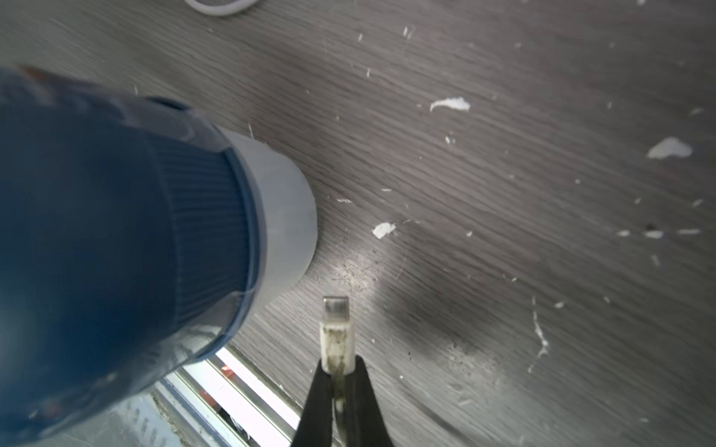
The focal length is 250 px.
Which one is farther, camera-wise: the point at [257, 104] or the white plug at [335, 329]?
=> My answer is the point at [257, 104].
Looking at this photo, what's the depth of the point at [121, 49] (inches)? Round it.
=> Approximately 7 in.
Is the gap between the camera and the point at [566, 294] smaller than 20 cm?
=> yes
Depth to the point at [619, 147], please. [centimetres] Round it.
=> That's 9 cm.
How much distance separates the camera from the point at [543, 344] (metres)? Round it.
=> The point at [543, 344] sits about 0.10 m away.
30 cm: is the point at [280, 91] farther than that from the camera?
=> no
